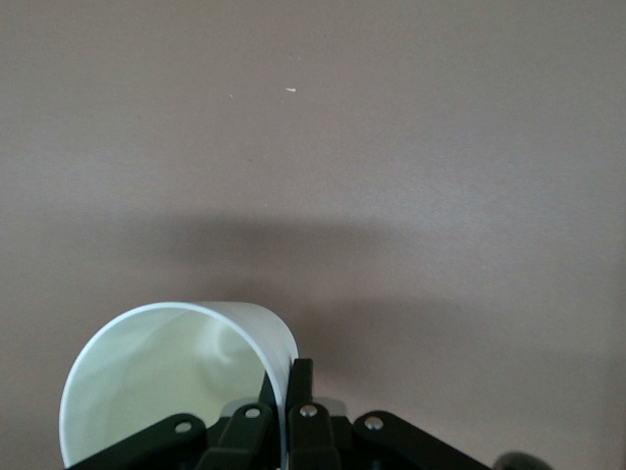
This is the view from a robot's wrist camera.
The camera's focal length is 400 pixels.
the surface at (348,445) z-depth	108mm.
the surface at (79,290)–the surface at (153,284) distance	55mm.
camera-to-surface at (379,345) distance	246mm.
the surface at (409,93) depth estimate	242mm.
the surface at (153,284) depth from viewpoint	265mm.
